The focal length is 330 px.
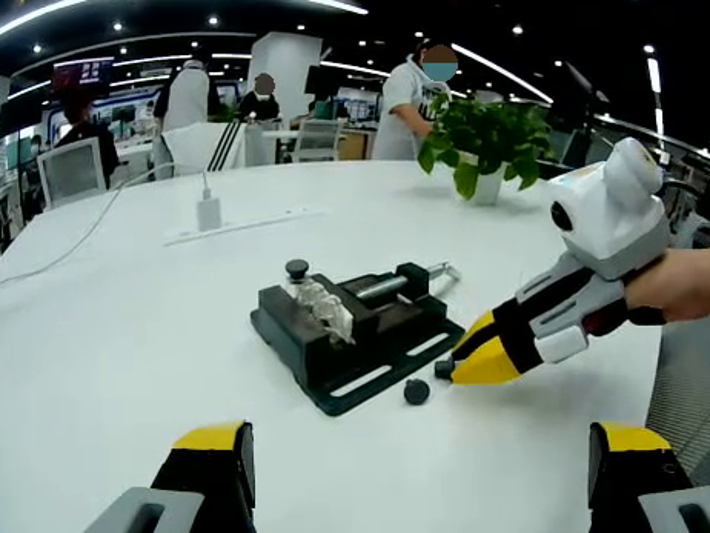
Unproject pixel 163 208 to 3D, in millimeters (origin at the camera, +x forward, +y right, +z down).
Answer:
(632, -434, -134)

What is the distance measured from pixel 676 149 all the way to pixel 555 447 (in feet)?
20.354

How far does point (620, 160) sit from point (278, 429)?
262mm

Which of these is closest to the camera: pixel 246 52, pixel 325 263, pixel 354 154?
pixel 325 263

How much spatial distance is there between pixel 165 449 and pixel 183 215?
517mm

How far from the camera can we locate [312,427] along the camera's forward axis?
18.8cm

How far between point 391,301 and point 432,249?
22.3 cm

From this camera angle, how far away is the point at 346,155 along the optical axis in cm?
429.0

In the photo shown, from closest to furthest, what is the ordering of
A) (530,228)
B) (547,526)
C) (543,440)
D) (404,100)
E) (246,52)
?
1. (547,526)
2. (543,440)
3. (530,228)
4. (404,100)
5. (246,52)

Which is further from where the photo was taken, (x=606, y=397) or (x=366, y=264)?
(x=366, y=264)

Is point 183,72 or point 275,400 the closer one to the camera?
point 275,400

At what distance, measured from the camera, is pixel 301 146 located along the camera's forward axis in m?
3.322

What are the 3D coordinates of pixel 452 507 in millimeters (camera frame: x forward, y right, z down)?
(135, 47, 130)

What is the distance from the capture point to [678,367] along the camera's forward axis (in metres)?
0.210

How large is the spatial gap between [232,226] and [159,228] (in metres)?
0.153

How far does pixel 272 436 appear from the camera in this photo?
0.179 m

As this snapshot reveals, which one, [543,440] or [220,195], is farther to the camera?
[220,195]

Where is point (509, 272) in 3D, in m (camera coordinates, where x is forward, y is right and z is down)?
(0.422, 0.216, 0.007)

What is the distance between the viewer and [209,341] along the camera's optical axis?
0.258m

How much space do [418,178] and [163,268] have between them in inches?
35.84

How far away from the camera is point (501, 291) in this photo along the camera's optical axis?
14.63 inches

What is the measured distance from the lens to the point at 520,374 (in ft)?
0.611

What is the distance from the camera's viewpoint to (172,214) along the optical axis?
0.593 meters
